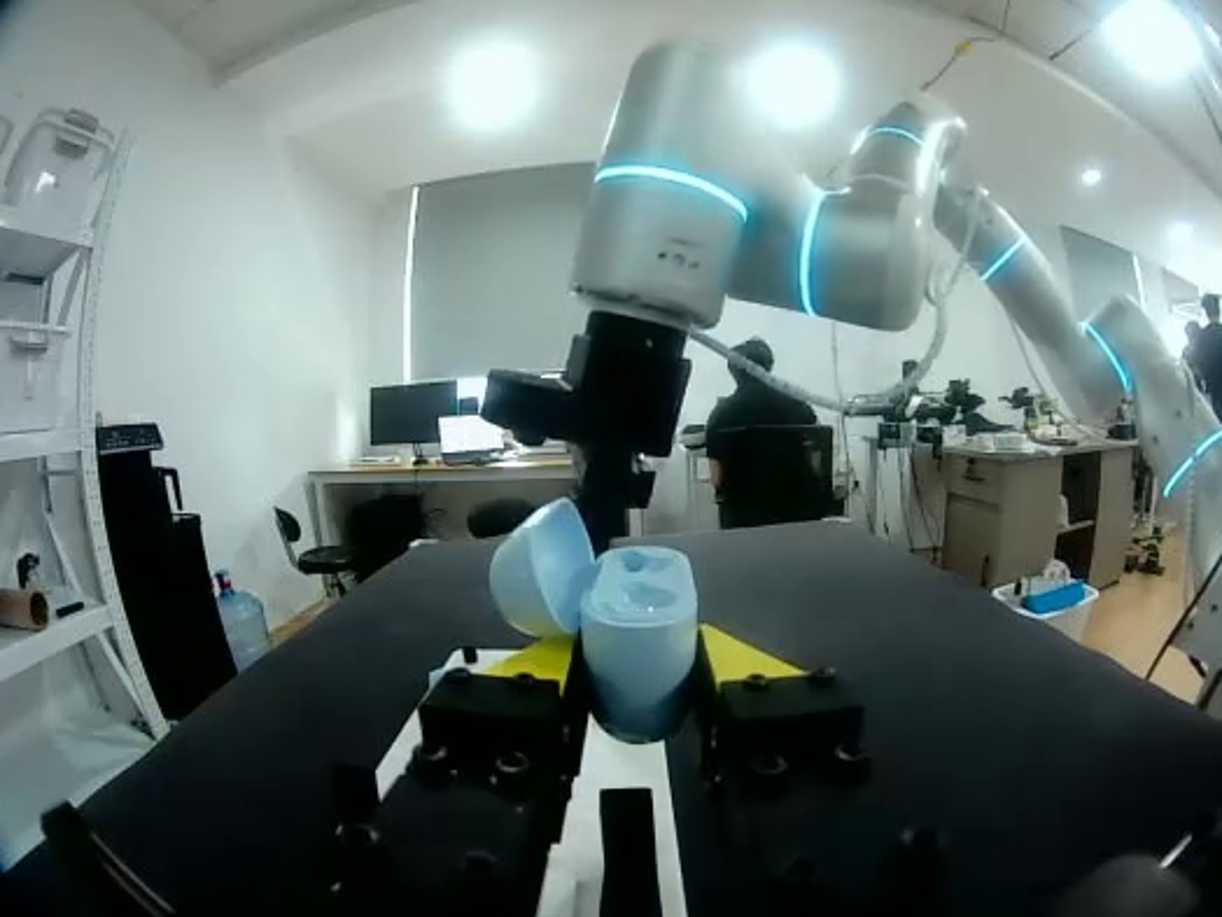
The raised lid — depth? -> 0.108 m.
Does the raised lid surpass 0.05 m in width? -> No.
